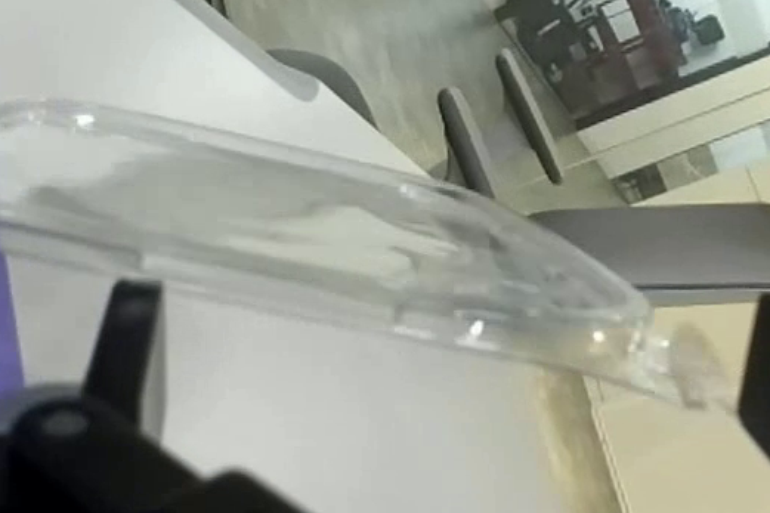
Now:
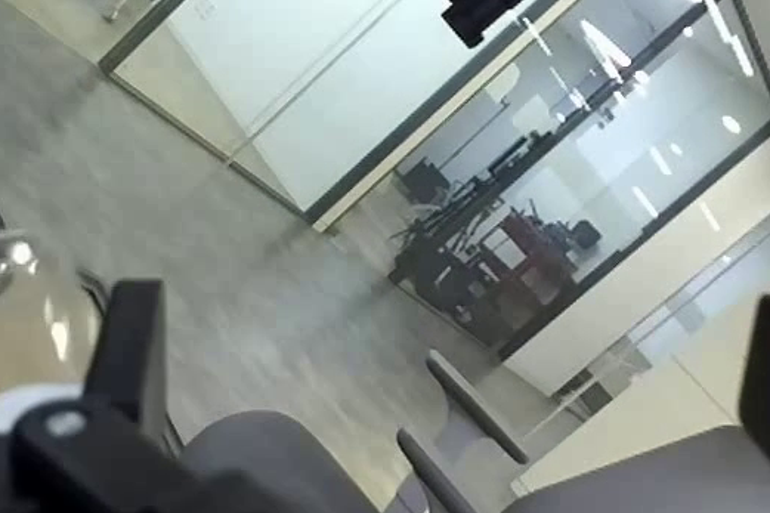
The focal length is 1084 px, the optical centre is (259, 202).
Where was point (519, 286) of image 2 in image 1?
[621, 62]
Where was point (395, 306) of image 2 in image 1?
[491, 42]
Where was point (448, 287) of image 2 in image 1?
[550, 41]
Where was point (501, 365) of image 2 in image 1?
[575, 134]
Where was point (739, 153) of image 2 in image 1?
out of view
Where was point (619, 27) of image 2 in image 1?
out of view
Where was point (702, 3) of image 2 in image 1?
out of view
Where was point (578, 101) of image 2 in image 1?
out of view
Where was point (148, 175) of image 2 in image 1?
out of view
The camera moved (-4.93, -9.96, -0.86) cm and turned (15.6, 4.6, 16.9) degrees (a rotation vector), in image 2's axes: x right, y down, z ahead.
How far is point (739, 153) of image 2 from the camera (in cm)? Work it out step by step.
In image 1: out of view, so can't triangulate
Estimated depth ≈ 596.2 cm
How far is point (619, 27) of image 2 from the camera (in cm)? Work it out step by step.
In image 1: out of view, so can't triangulate
Estimated depth ≈ 572.5 cm
